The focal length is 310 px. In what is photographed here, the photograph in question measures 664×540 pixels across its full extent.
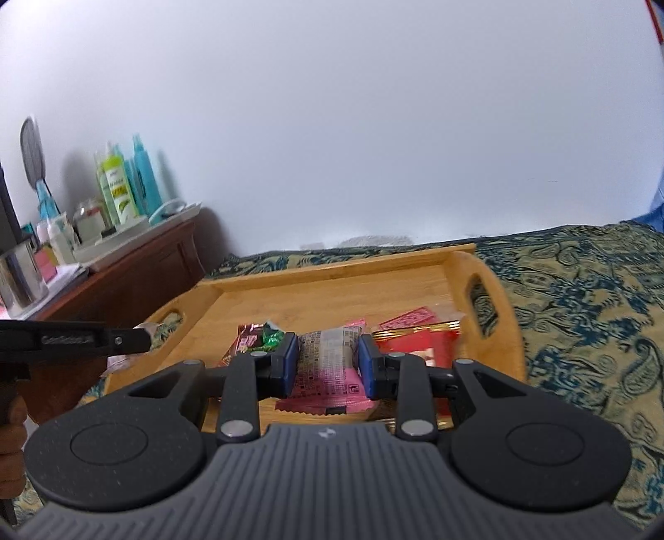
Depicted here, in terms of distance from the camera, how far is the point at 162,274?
0.491 m

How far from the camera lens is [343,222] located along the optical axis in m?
0.557

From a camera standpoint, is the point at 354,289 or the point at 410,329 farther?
the point at 354,289

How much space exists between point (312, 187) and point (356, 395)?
0.469 m

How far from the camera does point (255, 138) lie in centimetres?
53.2

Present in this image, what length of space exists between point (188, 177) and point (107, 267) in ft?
0.966

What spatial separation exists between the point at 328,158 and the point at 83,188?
807 millimetres

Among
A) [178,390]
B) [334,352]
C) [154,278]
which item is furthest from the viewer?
[154,278]

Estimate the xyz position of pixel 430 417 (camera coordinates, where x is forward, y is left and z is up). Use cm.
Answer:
(6.0, -2.2, -3.4)

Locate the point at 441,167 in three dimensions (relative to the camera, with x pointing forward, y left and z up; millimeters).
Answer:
(464, -183, 159)

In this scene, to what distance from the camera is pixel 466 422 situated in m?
0.056

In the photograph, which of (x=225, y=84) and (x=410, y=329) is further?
(x=225, y=84)

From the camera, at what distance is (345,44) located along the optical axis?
41.3 cm

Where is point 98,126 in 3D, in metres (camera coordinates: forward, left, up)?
(0.618, 0.638, 0.384)

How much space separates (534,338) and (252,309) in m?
0.295

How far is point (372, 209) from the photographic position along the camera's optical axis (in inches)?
20.90

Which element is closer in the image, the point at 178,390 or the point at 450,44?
the point at 178,390

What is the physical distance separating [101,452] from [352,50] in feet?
1.785

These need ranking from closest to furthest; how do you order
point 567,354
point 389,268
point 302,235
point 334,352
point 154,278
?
point 334,352, point 567,354, point 389,268, point 154,278, point 302,235

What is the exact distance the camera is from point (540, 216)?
1.440 feet

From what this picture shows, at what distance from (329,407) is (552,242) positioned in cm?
38.8

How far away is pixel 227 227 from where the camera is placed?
0.636 m

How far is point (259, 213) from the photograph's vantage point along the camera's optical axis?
1.966ft
